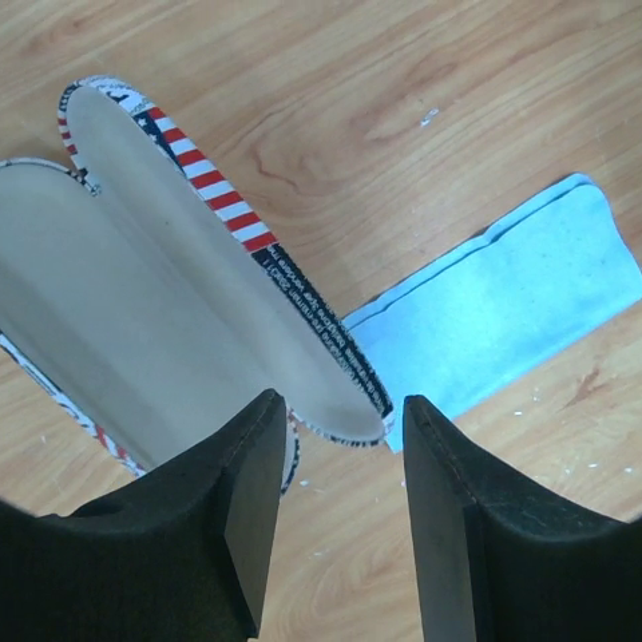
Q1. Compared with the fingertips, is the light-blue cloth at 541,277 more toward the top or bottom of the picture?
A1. top

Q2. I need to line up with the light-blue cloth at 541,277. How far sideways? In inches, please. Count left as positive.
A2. -3.4

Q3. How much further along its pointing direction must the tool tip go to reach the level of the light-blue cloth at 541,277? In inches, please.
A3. 4.1

